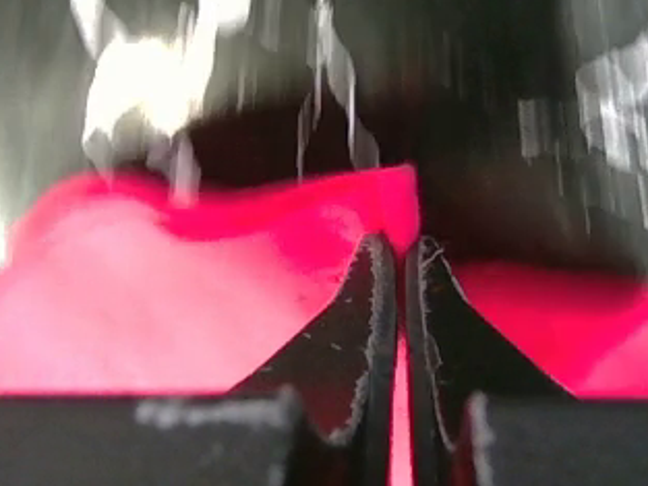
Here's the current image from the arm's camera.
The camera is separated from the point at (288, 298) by 17.8cm.
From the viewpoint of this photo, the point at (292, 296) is 17.8cm away.
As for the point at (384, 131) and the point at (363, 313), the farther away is the point at (384, 131).
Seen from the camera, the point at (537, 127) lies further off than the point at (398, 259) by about 3.5cm.
